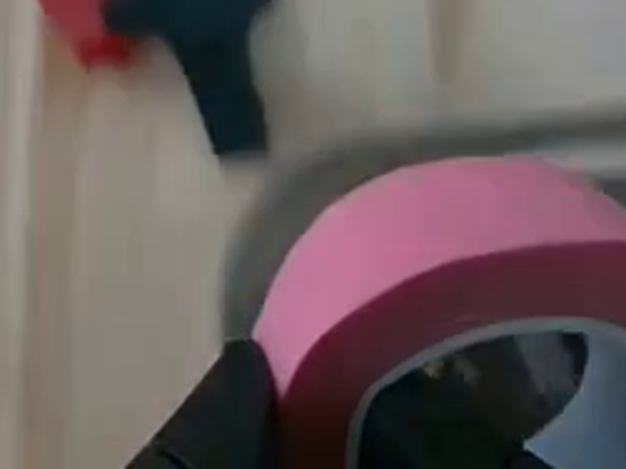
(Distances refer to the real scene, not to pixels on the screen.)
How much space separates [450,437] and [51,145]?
16.2 centimetres

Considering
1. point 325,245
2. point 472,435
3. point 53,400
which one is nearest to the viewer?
point 472,435

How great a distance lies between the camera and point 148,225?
0.676 ft

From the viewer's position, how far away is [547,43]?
0.678 feet

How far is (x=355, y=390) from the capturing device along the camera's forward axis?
0.09 meters

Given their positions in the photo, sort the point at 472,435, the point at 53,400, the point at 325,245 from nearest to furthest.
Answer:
the point at 472,435 → the point at 325,245 → the point at 53,400

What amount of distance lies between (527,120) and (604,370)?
10.1cm

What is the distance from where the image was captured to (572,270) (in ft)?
0.29

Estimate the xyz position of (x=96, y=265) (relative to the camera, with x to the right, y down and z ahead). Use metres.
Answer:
(-0.057, 0.008, 0.205)

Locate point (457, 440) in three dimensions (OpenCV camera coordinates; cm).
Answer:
(1.3, 1.9, 7.7)

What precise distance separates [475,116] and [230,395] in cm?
13.7

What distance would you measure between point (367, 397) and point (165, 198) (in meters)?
0.13

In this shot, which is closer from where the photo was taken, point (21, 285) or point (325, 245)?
point (325, 245)

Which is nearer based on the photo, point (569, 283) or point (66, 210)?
point (569, 283)

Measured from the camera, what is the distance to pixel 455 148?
0.20m

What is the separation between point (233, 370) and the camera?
0.09 m

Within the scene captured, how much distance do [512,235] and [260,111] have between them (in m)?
0.11

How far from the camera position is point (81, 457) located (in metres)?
0.20

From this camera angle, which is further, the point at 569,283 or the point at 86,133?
the point at 86,133

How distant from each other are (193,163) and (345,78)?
0.04 meters

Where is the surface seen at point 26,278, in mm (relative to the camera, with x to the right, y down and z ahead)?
(-76, 11, 206)

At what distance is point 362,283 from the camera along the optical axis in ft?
0.29

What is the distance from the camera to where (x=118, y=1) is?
17.0 cm
